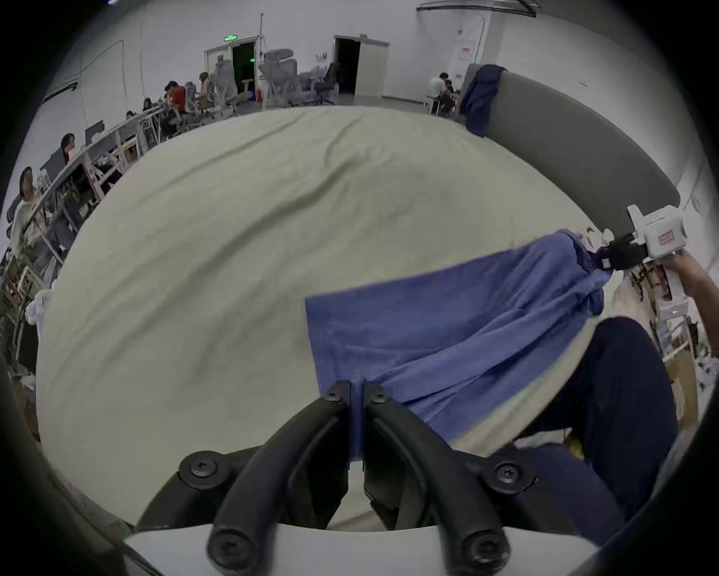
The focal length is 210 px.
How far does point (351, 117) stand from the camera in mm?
696

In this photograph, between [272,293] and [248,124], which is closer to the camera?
[272,293]

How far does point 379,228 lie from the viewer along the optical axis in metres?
0.287

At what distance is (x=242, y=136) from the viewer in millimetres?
504

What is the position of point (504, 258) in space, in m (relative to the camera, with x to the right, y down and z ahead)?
(0.225, -0.048, 0.279)

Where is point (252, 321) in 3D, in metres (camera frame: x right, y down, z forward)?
(-0.105, 0.032, 0.192)

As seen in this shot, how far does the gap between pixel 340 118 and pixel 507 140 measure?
0.959m

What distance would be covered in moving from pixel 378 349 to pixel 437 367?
0.052m

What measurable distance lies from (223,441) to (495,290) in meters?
0.335

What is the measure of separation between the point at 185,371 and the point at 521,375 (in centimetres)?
33.4

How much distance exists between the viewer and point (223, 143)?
1.562ft

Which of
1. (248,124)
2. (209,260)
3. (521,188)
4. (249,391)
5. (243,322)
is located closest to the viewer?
(249,391)

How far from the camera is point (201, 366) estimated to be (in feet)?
0.523

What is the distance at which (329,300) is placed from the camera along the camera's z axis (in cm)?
21.4

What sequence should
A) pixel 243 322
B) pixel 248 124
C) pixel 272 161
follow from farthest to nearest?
1. pixel 248 124
2. pixel 272 161
3. pixel 243 322

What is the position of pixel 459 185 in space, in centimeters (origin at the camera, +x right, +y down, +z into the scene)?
(22.4, -23.2, 40.8)

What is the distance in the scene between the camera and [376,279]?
23.6 cm

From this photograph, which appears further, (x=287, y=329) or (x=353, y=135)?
(x=353, y=135)

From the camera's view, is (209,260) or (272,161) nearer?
(209,260)

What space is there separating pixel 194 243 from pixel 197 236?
1.3 centimetres

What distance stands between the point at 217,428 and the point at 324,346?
0.128 m

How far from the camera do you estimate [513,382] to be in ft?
0.528

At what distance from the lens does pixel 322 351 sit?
185mm
